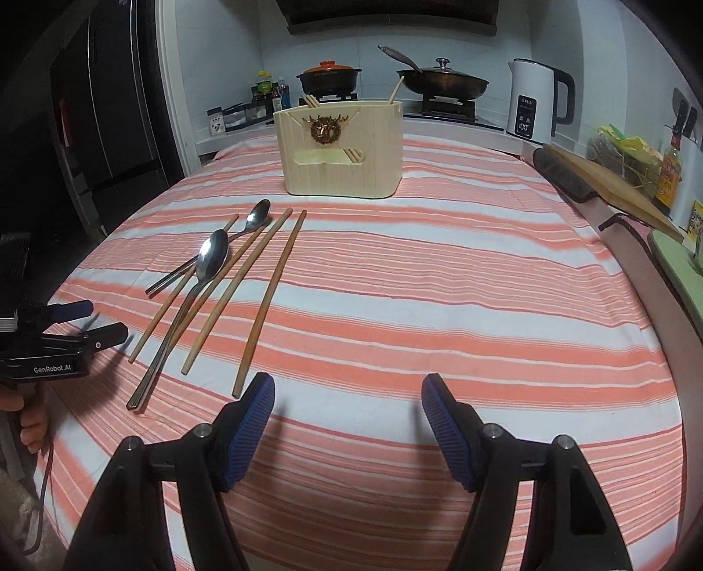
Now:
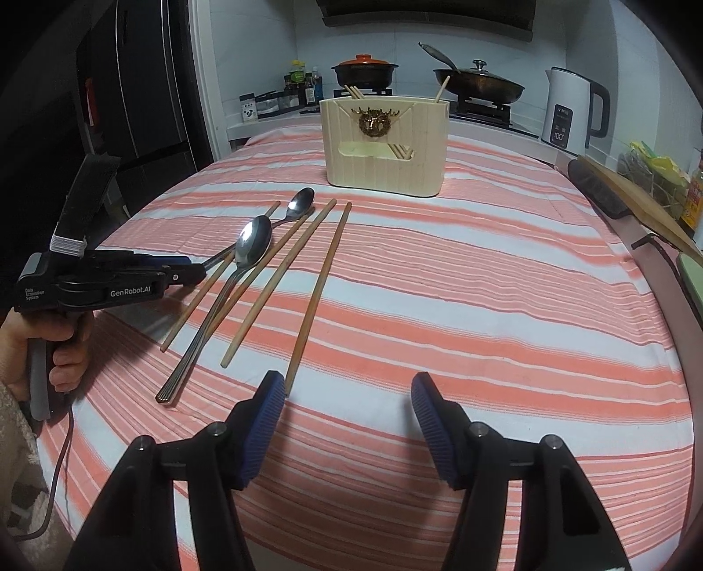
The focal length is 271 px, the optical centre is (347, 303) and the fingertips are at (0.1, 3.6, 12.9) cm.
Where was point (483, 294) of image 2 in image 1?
[433, 288]
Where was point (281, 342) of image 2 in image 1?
[235, 348]
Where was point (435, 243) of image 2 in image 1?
[386, 242]
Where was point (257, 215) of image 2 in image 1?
[216, 229]
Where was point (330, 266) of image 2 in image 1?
[281, 273]
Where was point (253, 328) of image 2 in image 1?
[210, 337]
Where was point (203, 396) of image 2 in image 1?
[166, 402]
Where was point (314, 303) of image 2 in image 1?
[263, 310]
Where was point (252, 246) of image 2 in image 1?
[211, 260]
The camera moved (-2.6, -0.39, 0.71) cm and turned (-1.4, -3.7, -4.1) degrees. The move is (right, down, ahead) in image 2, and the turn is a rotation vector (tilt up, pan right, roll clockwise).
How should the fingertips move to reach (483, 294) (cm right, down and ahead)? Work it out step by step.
Match in image 1: (433, 288)
Lens distortion: too large to triangulate
Estimated depth ≈ 19.4 cm
Right of the camera ≈ 10.8 cm
Down from the camera ≈ -0.7 cm
Offset = (right, down, depth) − fingertips = (10.8, -0.7, 19.4) − (0.1, 3.6, 12.9) = (10.7, -4.3, 6.5) cm
Is that point where the fingertips would close? no
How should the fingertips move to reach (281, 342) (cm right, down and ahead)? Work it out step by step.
Match in image 1: (235, 348)
Lens distortion: too large to triangulate
Estimated depth ≈ 17.4 cm
Right of the camera = (x − centre x) × depth ÷ focal length = (281 − 347) × 17.4 ÷ 271 = -4.2 cm
Down from the camera = (y − centre y) × depth ÷ focal length = (342 − 303) × 17.4 ÷ 271 = 2.5 cm
Offset = (right, down, depth) − fingertips = (-4.2, 2.5, 17.4) − (0.1, 3.6, 12.9) = (-4.3, -1.1, 4.5) cm
Is that point where the fingertips would close? no
